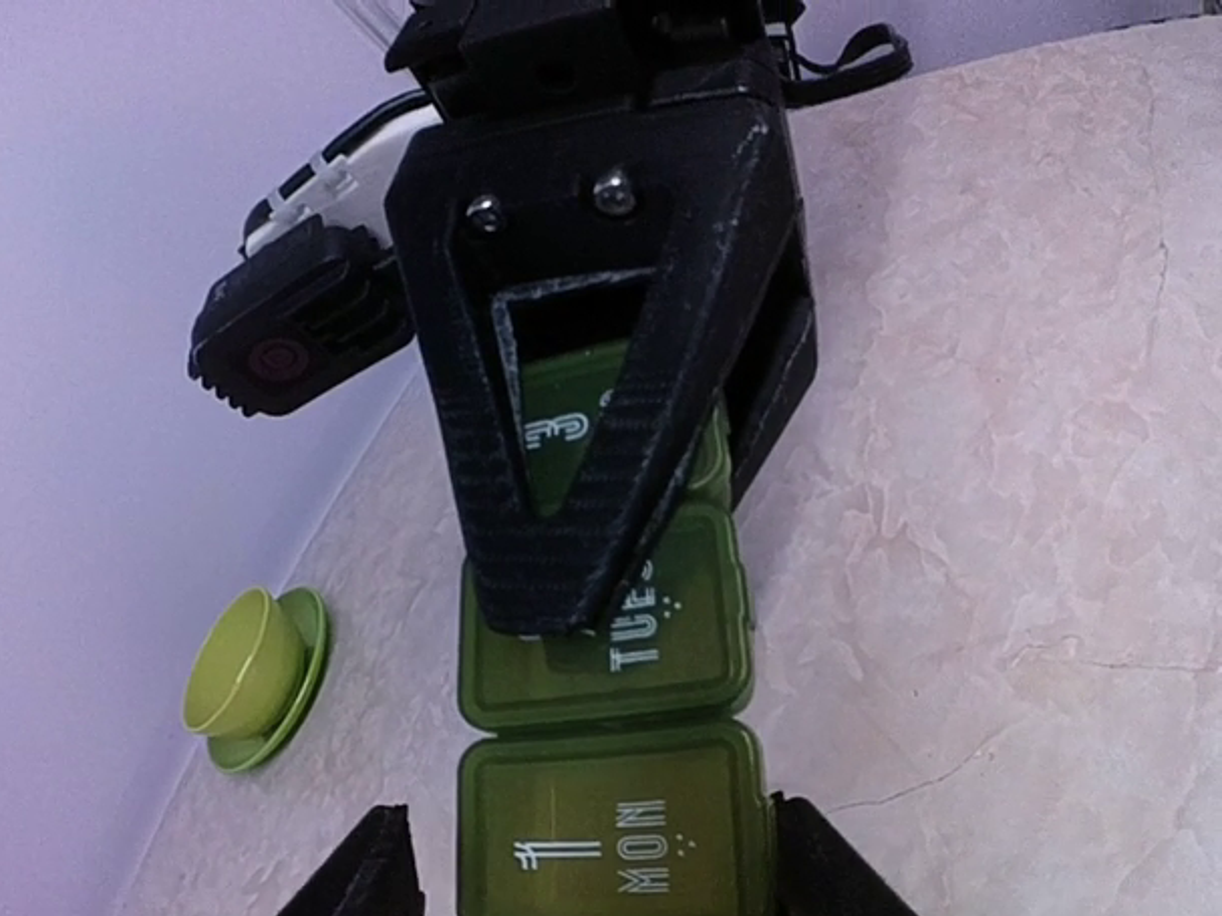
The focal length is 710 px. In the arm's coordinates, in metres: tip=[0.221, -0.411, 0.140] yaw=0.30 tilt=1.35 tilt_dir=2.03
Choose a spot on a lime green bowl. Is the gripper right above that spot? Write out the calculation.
Lime green bowl: at (270, 653)
Going straight down, the gripper lands at: (588, 835)
Gap right in the picture ≈ -0.305 m
Gap up in the picture ≈ 0.201 m
Picture right, in the arm's axes = (cos(yaw), sin(yaw)) = (cos(0.30), sin(0.30)) = (0.955, 0.296)
Picture up, in the arm's axes = (-sin(yaw), cos(yaw)) = (-0.296, 0.955)
Move = gap right · picture right + gap up · picture up = -0.305 · (0.955, 0.296) + 0.201 · (-0.296, 0.955) = (-0.351, 0.102) m
Goal = tip + move = (0.221, -0.411) + (-0.351, 0.102) = (-0.130, -0.309) m
Distance to move = √((-0.351)² + 0.102²) = 0.366 m
Lined up (within 0.02 m)? 0.366 ≥ 0.02, so no
